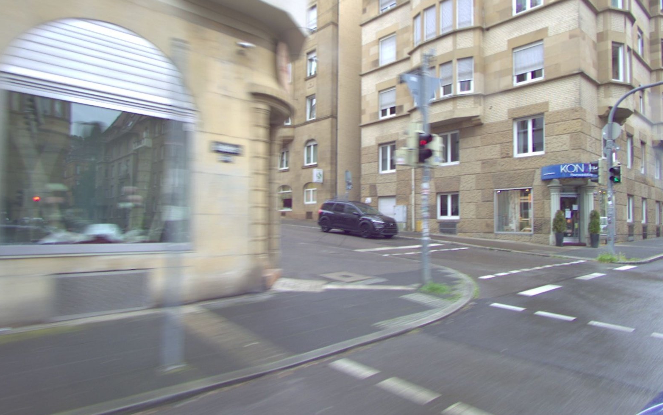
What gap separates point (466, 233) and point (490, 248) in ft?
16.6

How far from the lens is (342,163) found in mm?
30211

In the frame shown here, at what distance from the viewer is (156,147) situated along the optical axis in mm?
6185

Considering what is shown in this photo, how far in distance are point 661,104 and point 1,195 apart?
108 ft

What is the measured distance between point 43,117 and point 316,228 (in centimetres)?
1970

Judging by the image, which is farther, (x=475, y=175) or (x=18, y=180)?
(x=475, y=175)

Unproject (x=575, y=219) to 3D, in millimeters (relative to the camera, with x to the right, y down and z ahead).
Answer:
(11523, 524, 20475)

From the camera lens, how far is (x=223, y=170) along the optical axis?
655cm

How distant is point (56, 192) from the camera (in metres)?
5.01

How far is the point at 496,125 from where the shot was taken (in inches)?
817

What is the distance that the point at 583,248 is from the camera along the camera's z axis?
17102mm

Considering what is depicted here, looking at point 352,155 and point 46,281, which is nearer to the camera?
point 46,281

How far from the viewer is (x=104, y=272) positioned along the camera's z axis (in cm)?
542

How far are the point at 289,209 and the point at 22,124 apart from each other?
28.1 metres

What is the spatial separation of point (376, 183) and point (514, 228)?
8.72 metres

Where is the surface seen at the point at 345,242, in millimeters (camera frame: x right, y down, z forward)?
(538, 1371, 16994)

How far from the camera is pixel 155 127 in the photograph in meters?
6.29

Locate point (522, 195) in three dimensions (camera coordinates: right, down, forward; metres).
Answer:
(8.99, -0.53, 20.35)

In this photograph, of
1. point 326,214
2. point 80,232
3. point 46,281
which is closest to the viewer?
point 46,281

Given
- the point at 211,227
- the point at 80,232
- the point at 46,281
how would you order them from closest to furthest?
1. the point at 46,281
2. the point at 80,232
3. the point at 211,227

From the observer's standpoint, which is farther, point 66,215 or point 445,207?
point 445,207

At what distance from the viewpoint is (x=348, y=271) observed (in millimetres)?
9082

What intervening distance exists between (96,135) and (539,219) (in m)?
18.5
